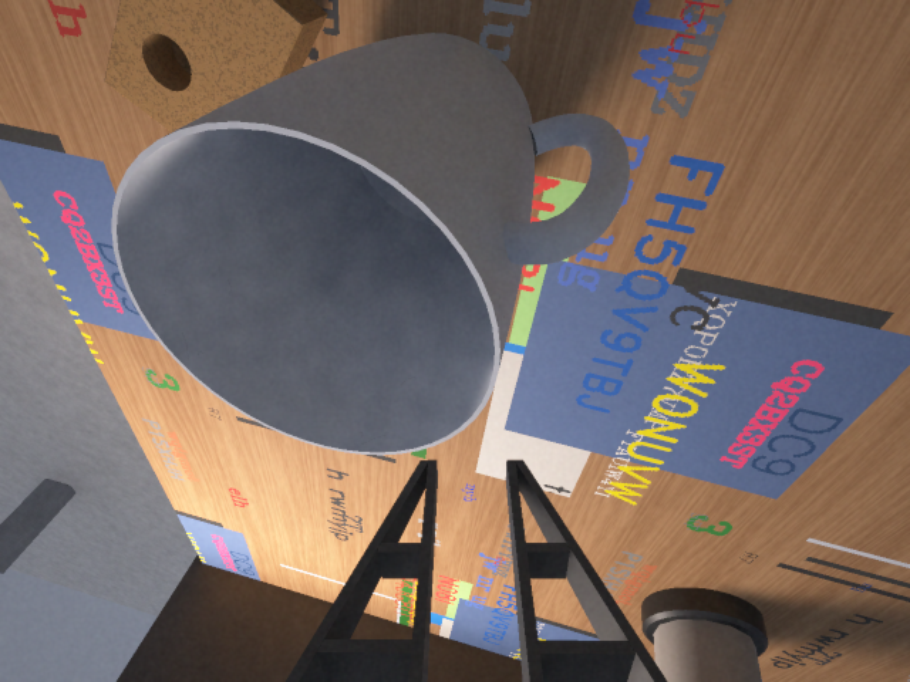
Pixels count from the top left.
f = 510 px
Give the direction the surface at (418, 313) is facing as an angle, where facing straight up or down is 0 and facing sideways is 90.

About 87°.

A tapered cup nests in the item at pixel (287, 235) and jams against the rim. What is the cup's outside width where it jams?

About 9.2 cm.

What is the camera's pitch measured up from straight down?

About 43°.

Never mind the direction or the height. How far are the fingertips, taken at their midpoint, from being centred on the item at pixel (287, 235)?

About 4.7 cm.

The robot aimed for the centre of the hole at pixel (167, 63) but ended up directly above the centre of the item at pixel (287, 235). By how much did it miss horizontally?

About 10.8 cm.

